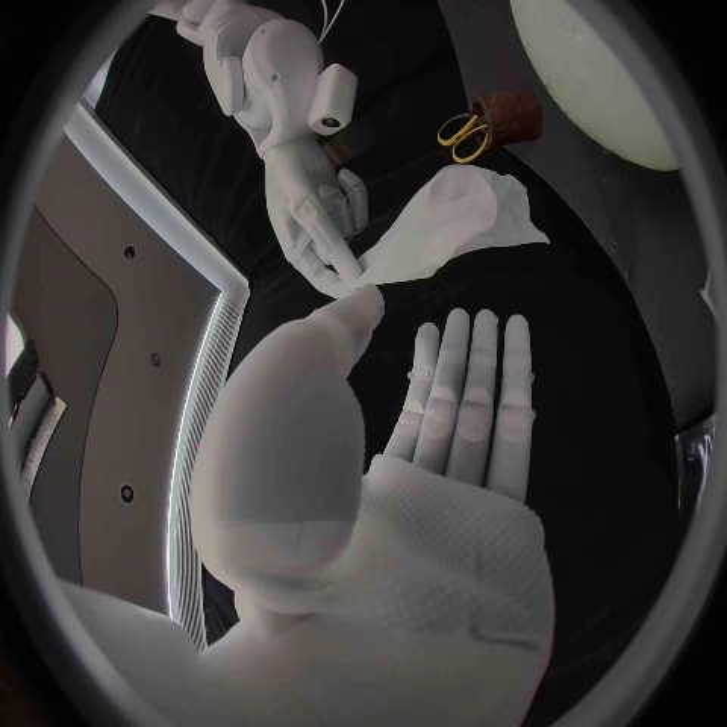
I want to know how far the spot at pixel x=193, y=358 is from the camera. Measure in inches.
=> 40.1 inches.
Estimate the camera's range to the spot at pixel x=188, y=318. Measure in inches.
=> 39.5 inches.
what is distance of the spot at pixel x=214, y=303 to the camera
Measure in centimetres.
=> 116.7 centimetres.
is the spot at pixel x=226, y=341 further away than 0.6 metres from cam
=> Yep.
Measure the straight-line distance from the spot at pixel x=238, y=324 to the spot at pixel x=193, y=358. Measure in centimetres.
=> 38.7 centimetres.
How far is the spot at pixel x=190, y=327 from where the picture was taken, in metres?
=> 1.010 metres.
